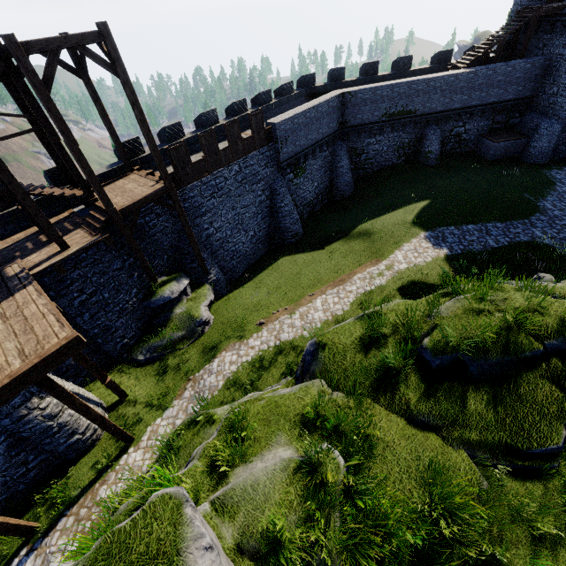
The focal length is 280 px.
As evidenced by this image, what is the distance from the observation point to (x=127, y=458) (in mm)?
11250

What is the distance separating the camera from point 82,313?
510 inches

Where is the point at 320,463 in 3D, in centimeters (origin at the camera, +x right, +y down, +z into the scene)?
(73, 351, 549)

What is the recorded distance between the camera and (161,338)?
1530 centimetres

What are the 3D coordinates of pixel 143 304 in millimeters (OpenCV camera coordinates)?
(-7402, 1151, 15039)

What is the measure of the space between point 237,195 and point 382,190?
13.6 metres

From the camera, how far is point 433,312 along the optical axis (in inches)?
305

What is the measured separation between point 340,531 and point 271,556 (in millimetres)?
1282

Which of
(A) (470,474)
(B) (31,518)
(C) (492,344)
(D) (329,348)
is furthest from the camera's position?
(B) (31,518)

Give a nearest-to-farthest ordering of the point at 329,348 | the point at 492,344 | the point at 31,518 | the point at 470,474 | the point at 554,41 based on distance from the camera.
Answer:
the point at 470,474 < the point at 492,344 < the point at 329,348 < the point at 31,518 < the point at 554,41

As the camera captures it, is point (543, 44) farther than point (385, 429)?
Yes

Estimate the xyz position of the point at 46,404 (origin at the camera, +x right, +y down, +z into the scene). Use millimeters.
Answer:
(-8431, 4334, 10086)

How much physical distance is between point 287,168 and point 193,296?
12299mm

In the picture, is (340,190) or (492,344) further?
(340,190)

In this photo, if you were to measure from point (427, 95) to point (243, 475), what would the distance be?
95.3ft

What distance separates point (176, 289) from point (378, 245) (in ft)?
44.1

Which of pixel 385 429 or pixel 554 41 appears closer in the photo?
pixel 385 429

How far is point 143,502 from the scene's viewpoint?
213 inches

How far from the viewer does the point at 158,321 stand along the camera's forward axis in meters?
15.6

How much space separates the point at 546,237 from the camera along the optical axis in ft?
54.6

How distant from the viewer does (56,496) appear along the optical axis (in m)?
10.5

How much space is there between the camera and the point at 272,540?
4.57 metres

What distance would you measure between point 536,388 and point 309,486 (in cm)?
555
